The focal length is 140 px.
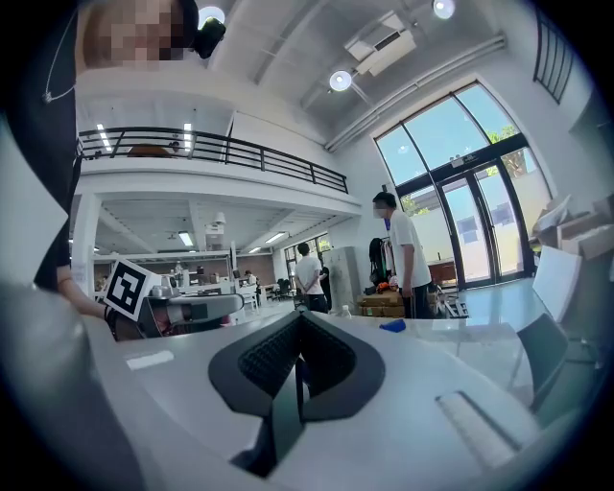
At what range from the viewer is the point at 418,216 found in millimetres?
2822

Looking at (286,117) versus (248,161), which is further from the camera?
(286,117)

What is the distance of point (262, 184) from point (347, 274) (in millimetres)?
2897

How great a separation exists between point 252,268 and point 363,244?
4.099 metres

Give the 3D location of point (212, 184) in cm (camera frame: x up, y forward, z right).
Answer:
(75.1, 170.4, -125.1)

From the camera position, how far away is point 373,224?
3.478 metres

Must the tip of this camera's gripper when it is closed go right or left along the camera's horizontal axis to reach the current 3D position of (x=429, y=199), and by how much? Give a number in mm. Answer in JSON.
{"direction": "right", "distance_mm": 2790}

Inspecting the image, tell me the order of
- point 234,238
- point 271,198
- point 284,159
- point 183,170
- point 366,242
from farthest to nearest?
point 234,238, point 366,242, point 284,159, point 271,198, point 183,170

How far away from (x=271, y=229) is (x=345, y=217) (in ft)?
7.068

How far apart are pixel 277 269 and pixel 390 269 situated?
3.945 meters

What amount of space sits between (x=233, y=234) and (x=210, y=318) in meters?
4.600

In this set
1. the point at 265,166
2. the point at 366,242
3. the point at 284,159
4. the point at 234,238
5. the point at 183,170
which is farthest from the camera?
the point at 234,238

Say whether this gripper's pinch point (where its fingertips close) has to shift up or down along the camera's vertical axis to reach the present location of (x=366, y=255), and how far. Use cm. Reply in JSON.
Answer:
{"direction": "down", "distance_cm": 35.5}

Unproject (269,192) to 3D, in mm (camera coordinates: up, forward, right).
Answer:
(761, 2213, -570)

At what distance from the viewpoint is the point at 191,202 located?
1.850 m

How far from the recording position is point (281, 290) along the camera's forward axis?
5.241m

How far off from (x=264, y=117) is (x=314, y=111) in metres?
1.704

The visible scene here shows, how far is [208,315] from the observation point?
0.589ft

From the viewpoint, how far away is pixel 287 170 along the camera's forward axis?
286.8 cm

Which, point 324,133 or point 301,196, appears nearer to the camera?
point 301,196

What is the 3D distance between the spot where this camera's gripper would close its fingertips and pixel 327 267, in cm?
417.2

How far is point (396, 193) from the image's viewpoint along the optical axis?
309.7 cm

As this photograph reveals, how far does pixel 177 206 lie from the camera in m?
2.134

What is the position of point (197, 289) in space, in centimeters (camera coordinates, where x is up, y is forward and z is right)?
(-59.8, 147.9, -130.9)

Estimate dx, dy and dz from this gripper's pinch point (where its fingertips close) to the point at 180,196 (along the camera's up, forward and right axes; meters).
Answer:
(0.624, 1.399, -1.605)

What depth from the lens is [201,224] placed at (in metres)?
2.941

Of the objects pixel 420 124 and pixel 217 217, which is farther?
pixel 420 124
